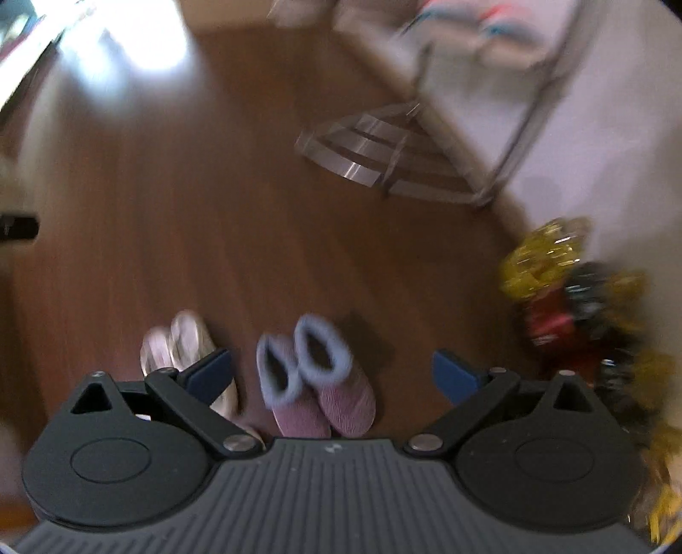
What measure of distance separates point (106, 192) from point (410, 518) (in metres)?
1.187

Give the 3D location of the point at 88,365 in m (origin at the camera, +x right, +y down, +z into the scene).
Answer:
(-0.693, 0.248, 0.681)

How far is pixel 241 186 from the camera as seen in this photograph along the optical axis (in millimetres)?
833

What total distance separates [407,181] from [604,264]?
538 millimetres

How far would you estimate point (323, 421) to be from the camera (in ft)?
1.926

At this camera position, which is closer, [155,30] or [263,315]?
[263,315]

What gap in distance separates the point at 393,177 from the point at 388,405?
0.567 m

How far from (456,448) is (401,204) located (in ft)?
2.582

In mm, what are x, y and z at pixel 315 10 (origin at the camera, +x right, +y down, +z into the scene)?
(-28, -400, 356)

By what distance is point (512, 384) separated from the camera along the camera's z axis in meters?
0.076

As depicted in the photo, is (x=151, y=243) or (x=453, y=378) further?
(x=151, y=243)

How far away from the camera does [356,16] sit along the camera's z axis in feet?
1.130

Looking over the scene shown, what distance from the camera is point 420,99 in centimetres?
85.1

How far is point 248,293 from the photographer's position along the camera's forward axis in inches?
28.96

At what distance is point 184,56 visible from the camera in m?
1.112

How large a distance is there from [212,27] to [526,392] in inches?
74.92

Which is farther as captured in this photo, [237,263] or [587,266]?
[237,263]

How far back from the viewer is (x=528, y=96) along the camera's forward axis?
49.1cm

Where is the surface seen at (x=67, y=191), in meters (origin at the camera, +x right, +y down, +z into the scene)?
(-1.039, -0.330, 0.888)

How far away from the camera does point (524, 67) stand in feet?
1.073

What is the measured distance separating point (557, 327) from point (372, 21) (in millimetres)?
590

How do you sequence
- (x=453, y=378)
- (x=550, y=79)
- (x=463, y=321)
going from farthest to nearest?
(x=463, y=321), (x=550, y=79), (x=453, y=378)

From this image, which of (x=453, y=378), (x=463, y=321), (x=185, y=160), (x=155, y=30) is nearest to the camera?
(x=453, y=378)
